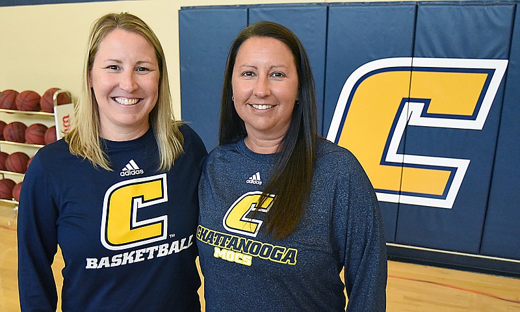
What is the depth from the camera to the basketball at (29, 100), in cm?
444.1
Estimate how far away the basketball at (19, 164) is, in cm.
453.1
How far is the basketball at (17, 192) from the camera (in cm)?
450.0
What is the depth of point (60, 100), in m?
4.42
